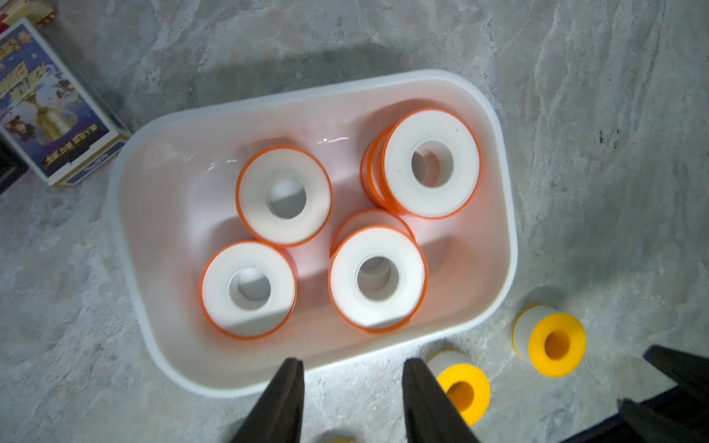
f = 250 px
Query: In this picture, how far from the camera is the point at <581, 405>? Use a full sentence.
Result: The distance between the lens and the point at <581, 405> is 268 millimeters.
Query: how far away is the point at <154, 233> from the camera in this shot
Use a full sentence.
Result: Relative to the camera, the point at <154, 233> sits at a depth of 171 millimeters.
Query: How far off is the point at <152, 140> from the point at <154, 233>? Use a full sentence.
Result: Taking depth into account, the point at <154, 233> and the point at <152, 140> are 58 millimeters apart.
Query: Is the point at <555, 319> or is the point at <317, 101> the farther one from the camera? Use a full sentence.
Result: For the point at <555, 319> versus the point at <317, 101>, the deeper object is the point at <555, 319>.
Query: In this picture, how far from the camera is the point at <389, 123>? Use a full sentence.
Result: The distance from the camera to the point at <389, 123> is 218 millimeters.
